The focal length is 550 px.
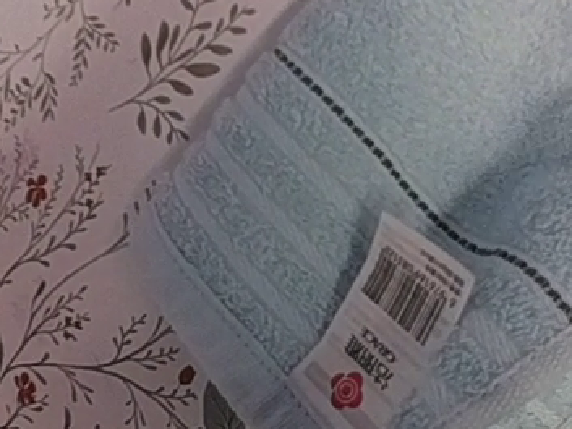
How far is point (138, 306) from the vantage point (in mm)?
202

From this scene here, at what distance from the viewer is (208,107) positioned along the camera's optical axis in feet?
0.624

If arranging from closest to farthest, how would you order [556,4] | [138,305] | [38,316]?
[556,4], [138,305], [38,316]

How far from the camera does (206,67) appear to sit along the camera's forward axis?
0.625 ft

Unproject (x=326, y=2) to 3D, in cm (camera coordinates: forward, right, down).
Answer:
(16.9, 1.2, -6.8)

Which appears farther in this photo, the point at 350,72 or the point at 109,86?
the point at 109,86

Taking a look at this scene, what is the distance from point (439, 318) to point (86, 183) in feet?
0.475

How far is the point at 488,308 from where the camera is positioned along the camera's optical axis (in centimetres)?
13.8

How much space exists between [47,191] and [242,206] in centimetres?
9.5

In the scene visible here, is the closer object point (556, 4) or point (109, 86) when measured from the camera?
point (556, 4)

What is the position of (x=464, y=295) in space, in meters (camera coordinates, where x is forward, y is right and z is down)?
(0.142, 0.048, 0.022)

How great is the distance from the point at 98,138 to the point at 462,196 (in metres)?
0.140

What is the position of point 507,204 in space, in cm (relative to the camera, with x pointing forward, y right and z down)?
(14.3, 6.1, -0.3)

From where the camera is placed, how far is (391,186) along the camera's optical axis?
0.160 metres

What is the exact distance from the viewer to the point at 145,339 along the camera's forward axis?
201 millimetres

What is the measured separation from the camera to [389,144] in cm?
16.0

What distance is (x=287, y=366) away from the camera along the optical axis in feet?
0.581

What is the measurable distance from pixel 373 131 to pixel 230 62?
0.059m

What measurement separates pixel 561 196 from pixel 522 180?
0.012m

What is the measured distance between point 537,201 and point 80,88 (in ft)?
0.582

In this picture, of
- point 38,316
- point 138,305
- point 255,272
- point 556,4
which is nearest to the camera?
point 556,4

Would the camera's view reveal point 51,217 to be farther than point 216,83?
Yes

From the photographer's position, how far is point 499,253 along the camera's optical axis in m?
0.140
